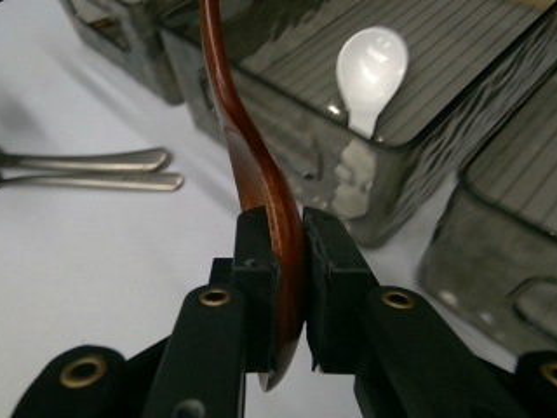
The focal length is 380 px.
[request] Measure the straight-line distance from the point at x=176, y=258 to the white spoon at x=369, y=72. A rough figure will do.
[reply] They're about 165 millimeters apart.
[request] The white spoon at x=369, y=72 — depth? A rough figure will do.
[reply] The depth is 244 millimeters.
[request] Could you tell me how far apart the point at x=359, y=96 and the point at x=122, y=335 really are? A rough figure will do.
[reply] My estimate is 192 millimeters.
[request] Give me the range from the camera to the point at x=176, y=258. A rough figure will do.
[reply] Looks like 199 millimeters.
